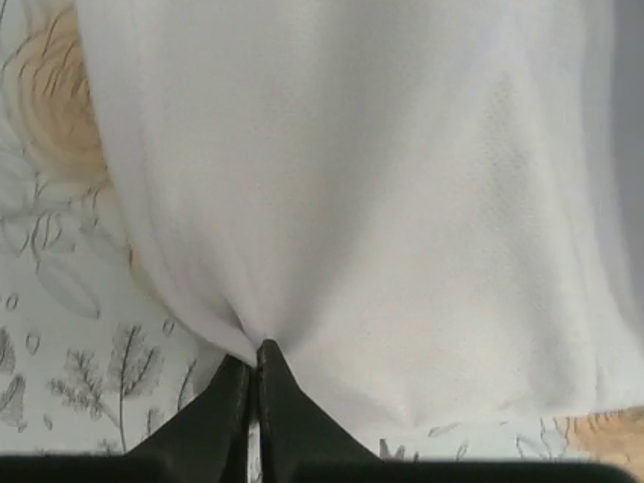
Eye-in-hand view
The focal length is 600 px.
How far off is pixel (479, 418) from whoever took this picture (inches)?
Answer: The depth is 7.0 in.
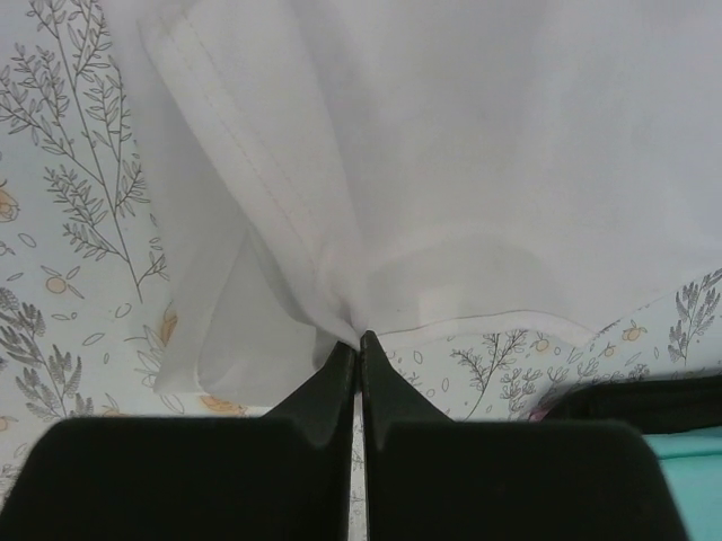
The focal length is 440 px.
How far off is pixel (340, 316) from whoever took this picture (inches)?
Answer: The depth is 5.9 in.
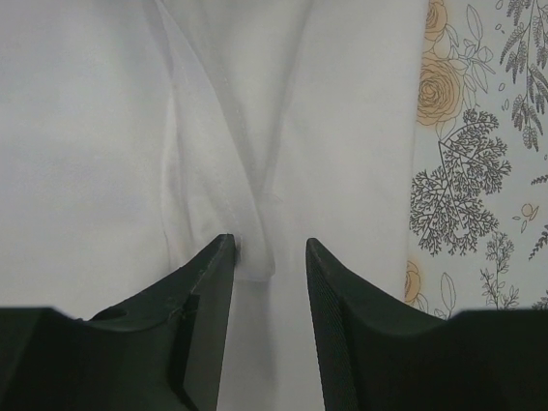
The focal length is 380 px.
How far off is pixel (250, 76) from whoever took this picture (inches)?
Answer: The depth is 7.1 in.
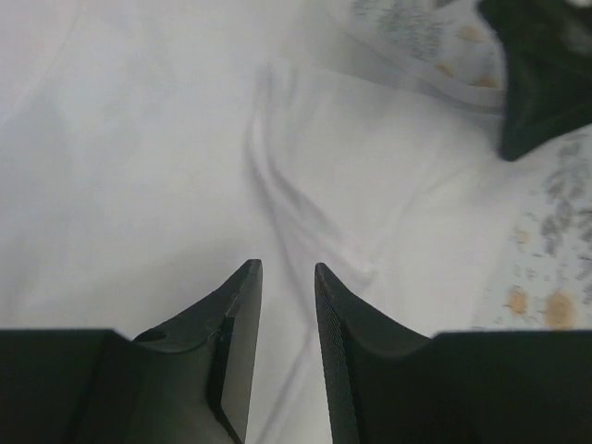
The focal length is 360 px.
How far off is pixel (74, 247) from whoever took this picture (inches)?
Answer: The depth is 8.2 in.
